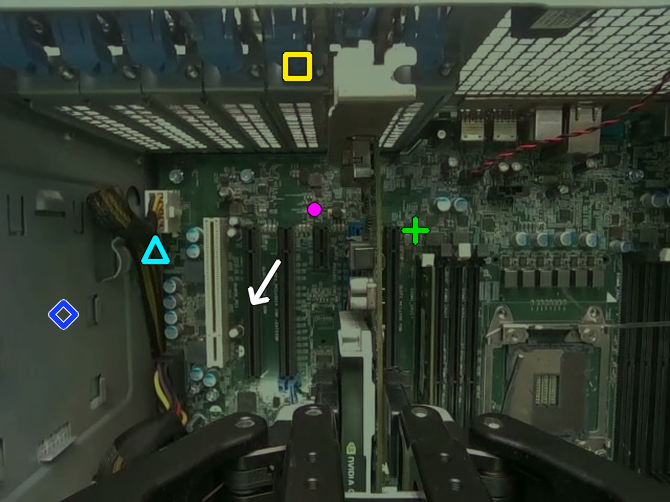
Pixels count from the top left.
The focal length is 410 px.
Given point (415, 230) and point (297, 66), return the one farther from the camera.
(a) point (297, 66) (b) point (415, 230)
b
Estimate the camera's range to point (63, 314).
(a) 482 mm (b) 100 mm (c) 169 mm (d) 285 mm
c
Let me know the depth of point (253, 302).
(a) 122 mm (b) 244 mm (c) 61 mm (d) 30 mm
b
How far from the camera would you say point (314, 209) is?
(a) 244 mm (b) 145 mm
a
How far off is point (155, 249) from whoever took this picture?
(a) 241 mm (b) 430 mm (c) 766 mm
a
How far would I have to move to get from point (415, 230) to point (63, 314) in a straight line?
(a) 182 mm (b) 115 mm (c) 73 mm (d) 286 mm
a
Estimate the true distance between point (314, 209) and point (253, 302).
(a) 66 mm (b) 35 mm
a
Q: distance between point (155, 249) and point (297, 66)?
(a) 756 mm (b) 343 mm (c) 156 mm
c
